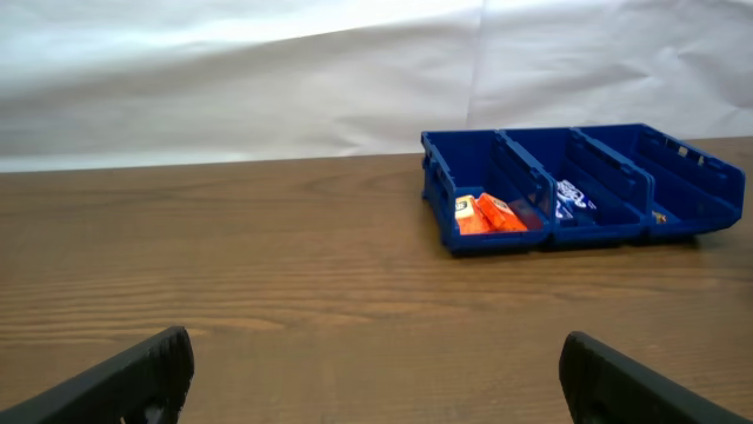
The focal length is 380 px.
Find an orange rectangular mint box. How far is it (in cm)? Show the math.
Position in the image: (506, 223)
Opposite edges: (481, 195), (512, 230)
Span in pixels = √((512 − 481)² + (230 − 195)²) = 47 px
True span ≈ 4.9 cm
Distance = focal length × true span ÷ span in pixels = 380 × 4.9 ÷ 47 = 39.6 cm
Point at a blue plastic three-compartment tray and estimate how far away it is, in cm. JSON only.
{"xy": [637, 170], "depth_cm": 37.4}
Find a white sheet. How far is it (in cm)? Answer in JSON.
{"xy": [158, 81], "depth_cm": 52.9}
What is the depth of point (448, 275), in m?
0.374
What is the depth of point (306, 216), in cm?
46.9
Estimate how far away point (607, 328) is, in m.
0.314
